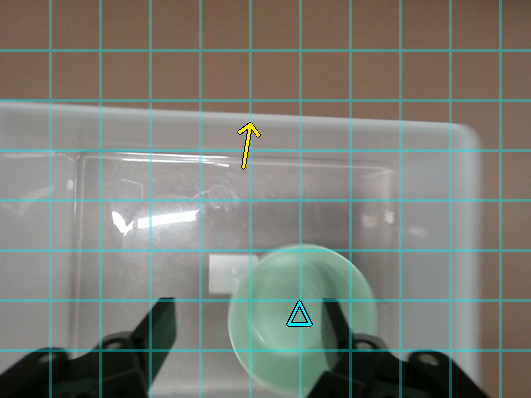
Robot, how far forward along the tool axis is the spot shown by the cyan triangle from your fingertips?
13.8 centimeters
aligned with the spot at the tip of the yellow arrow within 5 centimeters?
No
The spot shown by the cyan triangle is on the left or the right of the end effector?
Right
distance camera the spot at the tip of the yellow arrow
21.9 centimeters
